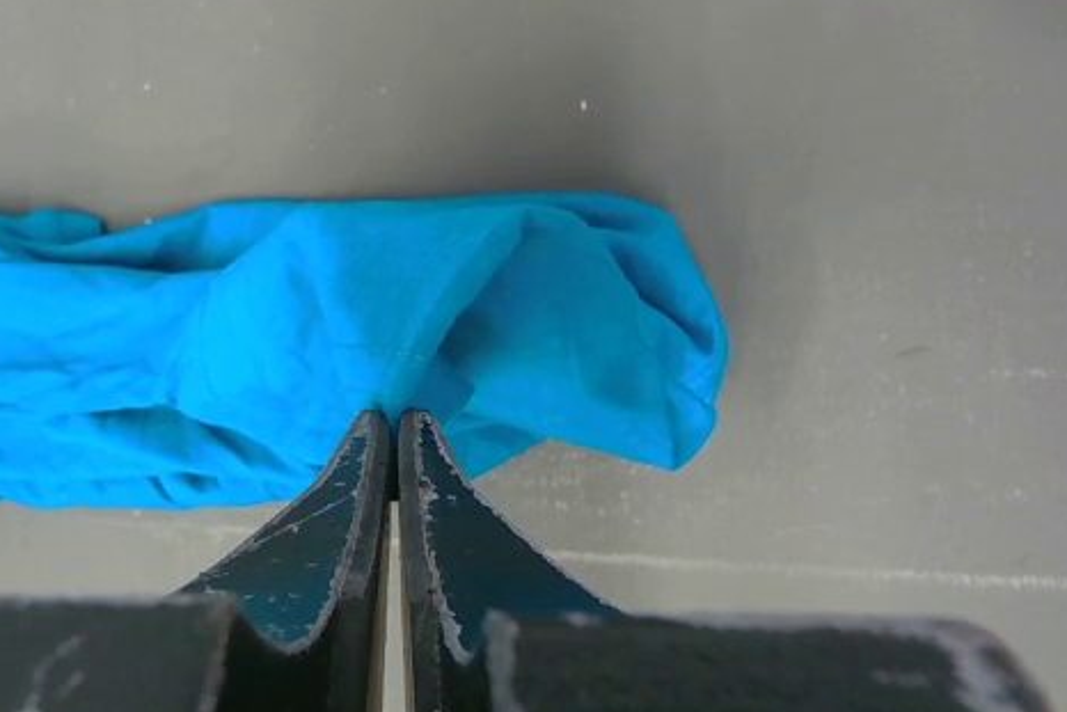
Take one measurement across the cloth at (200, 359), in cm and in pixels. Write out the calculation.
Real size: about 10.5 cm
Endpoints: (192, 507), (209, 207)
Apparent size = sqrt((209 - 192)^2 + (507 - 207)^2) = 300 px
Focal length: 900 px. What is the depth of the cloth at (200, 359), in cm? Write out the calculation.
Distance from the camera = focal length * real size / apparent size = 900 * 10.5 / 300 = 31.5 cm
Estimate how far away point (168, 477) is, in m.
0.30
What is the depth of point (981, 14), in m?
0.24
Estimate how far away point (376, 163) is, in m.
0.30
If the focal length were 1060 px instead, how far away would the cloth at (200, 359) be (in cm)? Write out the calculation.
Distance from the camera = focal length * real size / apparent size = 1060 * 10.5 / 300 = 37.1 cm
